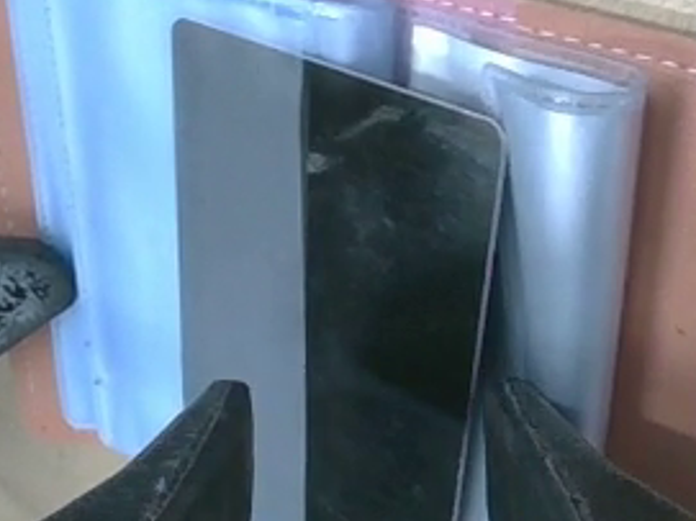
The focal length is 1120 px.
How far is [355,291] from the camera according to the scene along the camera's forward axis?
15.1 centimetres

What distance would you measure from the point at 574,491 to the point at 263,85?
0.237 ft

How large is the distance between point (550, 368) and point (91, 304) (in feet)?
0.300

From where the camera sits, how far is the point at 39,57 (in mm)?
176

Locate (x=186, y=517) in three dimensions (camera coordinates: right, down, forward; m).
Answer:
(-0.014, 0.022, 0.097)

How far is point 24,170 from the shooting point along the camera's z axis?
0.626 ft

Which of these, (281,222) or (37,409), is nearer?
(281,222)

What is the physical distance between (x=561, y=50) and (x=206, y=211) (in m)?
0.061

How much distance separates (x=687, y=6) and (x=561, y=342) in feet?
0.136

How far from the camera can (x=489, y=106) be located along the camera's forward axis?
133 millimetres

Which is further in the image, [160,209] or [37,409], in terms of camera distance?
[37,409]

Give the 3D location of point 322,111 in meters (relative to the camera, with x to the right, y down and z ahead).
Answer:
(-0.003, -0.019, 0.143)

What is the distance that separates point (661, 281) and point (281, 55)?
0.055m

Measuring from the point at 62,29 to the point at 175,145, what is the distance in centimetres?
2.6

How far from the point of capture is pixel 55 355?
0.209m

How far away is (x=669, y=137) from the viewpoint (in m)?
0.124

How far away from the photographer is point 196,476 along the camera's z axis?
4.18 inches

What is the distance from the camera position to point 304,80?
0.143 metres

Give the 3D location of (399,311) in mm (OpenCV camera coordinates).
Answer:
(7, 7, 147)

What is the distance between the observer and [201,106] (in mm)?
158
